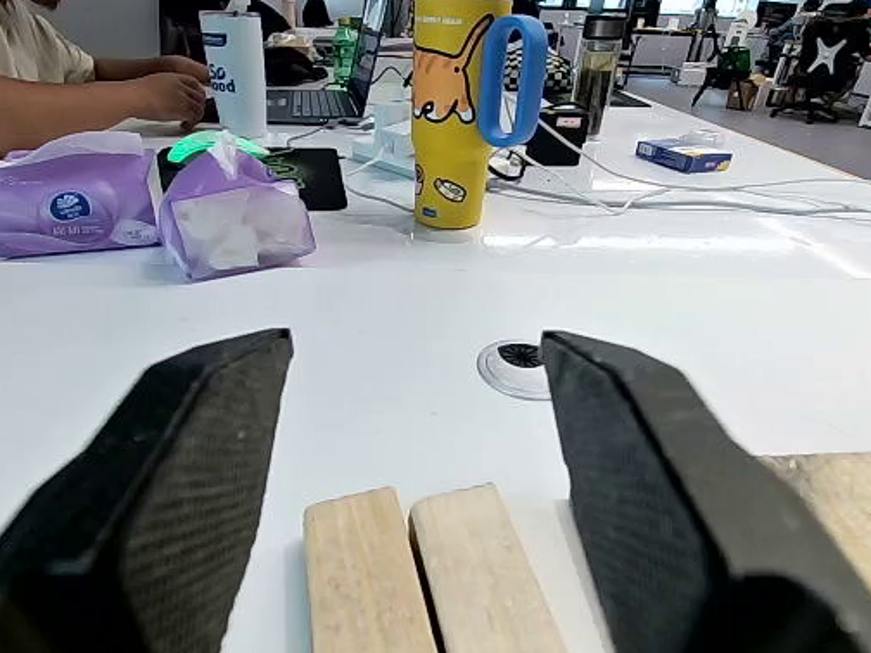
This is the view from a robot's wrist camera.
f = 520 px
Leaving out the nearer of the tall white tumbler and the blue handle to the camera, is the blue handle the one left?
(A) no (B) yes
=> A
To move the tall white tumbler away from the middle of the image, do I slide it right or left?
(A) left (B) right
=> A
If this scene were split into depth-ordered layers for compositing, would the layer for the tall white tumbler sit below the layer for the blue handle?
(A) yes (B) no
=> A
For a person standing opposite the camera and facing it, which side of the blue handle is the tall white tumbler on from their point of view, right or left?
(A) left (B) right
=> B
